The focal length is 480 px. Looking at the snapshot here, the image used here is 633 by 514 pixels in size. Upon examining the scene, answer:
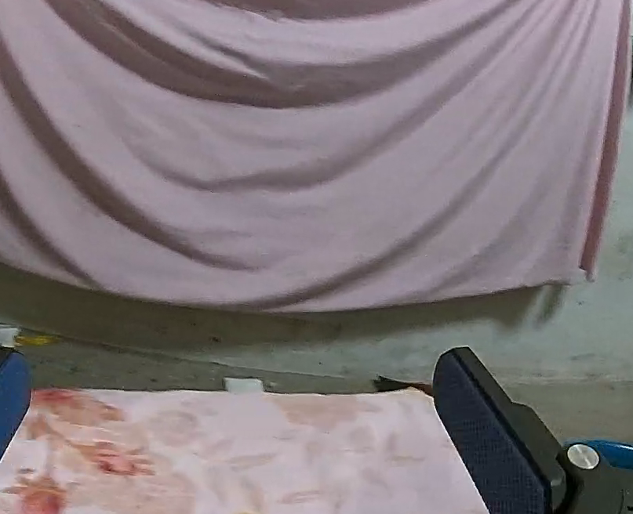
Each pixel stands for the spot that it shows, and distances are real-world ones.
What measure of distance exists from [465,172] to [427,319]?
1.354 feet

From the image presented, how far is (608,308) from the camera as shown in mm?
1399

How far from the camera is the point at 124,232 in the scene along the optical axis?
95.8 cm

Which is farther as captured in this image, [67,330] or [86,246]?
[67,330]

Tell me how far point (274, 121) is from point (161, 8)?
0.343 m

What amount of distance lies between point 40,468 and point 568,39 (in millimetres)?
1322

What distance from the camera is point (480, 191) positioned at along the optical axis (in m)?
1.100

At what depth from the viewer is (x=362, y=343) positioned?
127.2cm

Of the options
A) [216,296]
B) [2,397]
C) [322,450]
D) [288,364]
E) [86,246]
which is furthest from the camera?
[288,364]

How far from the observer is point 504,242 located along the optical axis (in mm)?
1152

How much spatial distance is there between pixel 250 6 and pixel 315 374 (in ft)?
3.054

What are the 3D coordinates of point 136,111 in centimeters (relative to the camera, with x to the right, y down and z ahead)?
(-37.0, -30.2, 91.9)

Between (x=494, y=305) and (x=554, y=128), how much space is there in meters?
0.507

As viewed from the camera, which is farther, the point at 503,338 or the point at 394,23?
the point at 503,338

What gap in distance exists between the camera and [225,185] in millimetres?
998

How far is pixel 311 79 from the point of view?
968 millimetres

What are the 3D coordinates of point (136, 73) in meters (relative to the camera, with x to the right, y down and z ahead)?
(-0.368, -0.385, 0.905)

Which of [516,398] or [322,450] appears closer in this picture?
[322,450]

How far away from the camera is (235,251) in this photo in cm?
102.1

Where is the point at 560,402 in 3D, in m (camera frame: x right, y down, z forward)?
(0.796, 0.469, 1.357)

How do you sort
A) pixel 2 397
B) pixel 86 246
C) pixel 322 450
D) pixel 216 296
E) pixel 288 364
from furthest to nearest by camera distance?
pixel 288 364 → pixel 216 296 → pixel 86 246 → pixel 322 450 → pixel 2 397

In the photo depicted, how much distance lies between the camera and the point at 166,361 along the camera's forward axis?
46.36 inches

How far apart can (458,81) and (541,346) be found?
2.805ft
